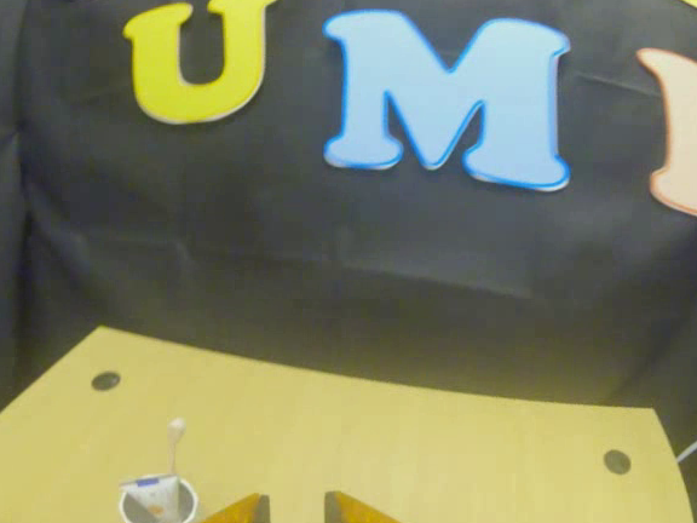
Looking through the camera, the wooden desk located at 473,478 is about 41.9 centimetres away.
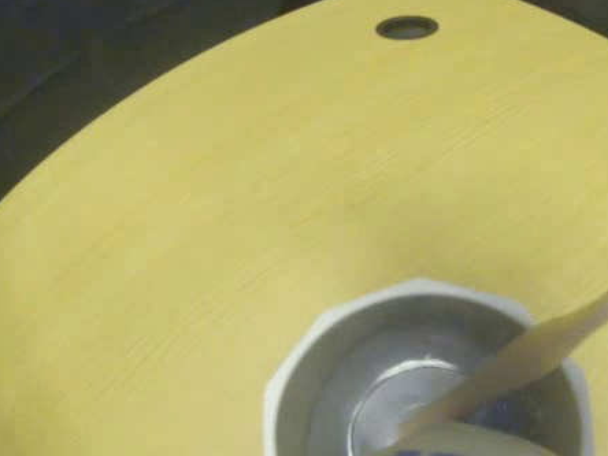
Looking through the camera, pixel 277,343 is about 23.1 centimetres away.
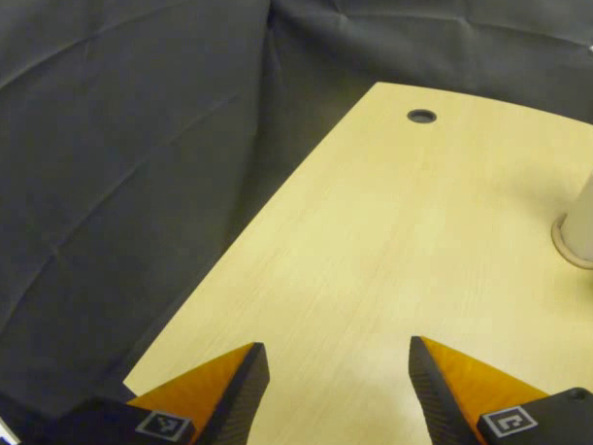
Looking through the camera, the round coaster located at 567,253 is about 29.1 centimetres away.
